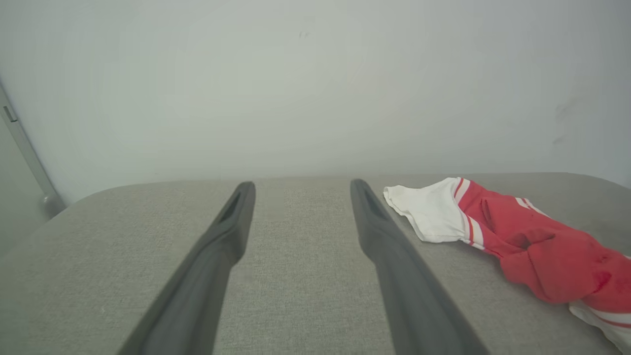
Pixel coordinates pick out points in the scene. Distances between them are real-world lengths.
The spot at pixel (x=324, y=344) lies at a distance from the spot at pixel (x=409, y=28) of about 586 mm.
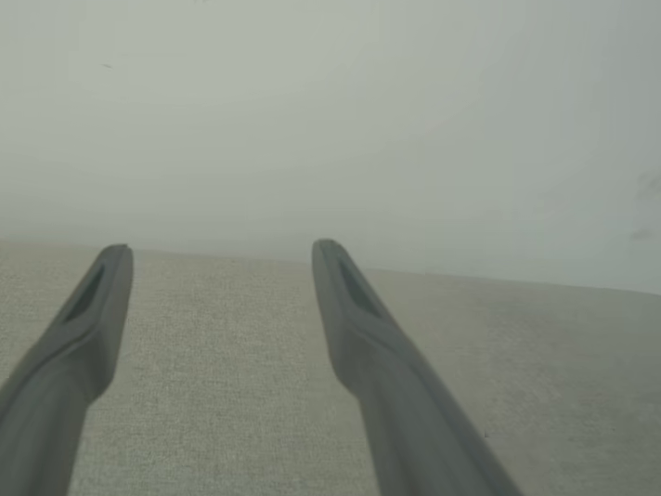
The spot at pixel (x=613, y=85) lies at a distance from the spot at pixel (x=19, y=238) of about 854 mm.
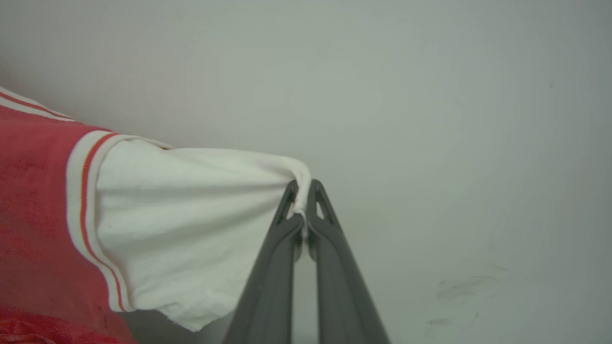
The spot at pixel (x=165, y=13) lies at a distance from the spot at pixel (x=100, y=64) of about 75 mm.
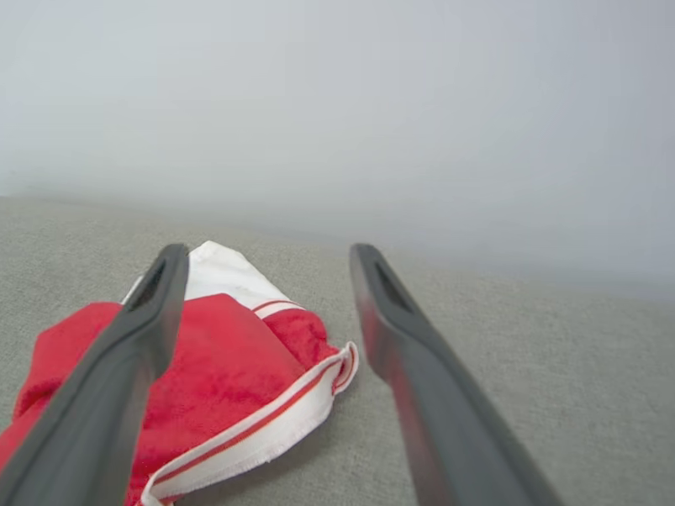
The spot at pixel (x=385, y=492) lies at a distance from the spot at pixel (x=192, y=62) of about 461 mm.
